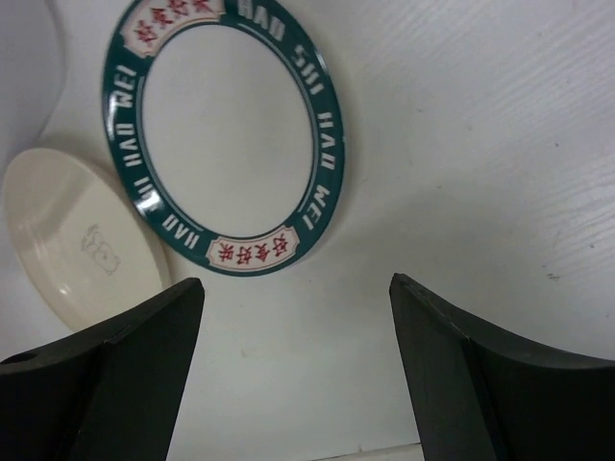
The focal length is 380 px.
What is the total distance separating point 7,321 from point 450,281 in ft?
1.833

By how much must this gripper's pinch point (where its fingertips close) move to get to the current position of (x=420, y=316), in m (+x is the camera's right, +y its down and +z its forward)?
(0.037, 0.004, -0.041)

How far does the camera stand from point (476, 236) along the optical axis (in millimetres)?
202

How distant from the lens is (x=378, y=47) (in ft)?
0.615

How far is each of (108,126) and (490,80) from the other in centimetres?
24.4

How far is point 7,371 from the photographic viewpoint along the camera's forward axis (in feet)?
0.203

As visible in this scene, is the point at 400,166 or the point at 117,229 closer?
the point at 400,166

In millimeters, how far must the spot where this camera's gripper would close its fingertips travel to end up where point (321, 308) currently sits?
122

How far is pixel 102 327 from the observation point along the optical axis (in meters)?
0.094

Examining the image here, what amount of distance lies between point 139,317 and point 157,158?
0.200 meters

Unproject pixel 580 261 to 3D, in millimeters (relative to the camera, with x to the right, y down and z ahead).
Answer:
(134, 14, 185)

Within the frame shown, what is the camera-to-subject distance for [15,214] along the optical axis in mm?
360

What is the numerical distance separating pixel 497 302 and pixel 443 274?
0.106 feet

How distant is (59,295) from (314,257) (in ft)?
0.982

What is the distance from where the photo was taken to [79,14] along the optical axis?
259mm

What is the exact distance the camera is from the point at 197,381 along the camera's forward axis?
364 millimetres

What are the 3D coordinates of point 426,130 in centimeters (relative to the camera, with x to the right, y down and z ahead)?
(5.9, -5.3, 19.3)

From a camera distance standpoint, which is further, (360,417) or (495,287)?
(360,417)

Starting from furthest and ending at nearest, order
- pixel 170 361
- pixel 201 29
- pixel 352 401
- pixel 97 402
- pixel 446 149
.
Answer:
pixel 352 401, pixel 201 29, pixel 446 149, pixel 170 361, pixel 97 402

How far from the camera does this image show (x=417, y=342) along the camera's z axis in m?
0.111

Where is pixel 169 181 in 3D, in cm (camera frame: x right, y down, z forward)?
(-10.2, -3.7, 27.6)

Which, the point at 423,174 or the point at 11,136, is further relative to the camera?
the point at 11,136

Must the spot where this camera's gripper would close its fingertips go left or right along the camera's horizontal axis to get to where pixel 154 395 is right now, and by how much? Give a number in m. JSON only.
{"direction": "left", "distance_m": 0.036}

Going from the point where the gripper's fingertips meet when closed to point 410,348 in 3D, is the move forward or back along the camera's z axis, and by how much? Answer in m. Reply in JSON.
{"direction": "back", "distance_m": 0.030}

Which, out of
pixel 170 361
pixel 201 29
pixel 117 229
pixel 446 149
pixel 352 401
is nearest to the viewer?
pixel 170 361

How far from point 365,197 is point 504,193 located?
0.236ft

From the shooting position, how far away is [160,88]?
0.248m
